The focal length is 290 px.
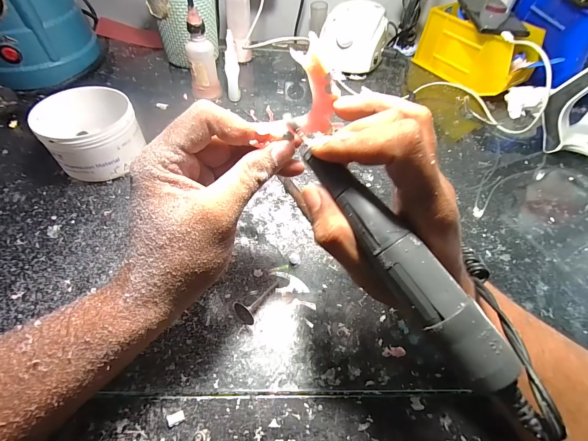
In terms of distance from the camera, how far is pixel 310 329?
24.2 centimetres

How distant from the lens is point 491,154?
0.401 meters

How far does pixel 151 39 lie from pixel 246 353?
0.574 m

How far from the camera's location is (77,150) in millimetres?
287

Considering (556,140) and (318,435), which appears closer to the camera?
(318,435)

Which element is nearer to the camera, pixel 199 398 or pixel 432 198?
pixel 432 198

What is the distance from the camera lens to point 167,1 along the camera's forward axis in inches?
15.82

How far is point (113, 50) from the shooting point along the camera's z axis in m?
0.498

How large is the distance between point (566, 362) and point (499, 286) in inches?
4.48

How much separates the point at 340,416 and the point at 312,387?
27 millimetres

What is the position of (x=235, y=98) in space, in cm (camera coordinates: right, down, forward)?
(-8.7, -18.1, 43.3)

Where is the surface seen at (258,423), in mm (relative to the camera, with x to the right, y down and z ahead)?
(-24, 140, 202)

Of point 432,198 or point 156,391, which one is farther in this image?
point 156,391

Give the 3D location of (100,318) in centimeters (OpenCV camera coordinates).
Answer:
(-10.7, 5.4, 16.1)

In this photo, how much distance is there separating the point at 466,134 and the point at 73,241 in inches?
19.82

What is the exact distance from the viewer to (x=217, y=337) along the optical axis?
0.232m

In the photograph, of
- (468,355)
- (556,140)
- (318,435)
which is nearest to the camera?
(468,355)

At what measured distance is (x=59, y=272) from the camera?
0.839ft

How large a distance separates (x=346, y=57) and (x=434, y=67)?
0.572 feet

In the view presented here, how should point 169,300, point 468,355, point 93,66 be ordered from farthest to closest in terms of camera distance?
point 93,66
point 169,300
point 468,355

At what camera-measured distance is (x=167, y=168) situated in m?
0.163

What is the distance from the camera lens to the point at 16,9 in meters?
0.356

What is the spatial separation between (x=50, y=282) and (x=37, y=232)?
0.201 feet
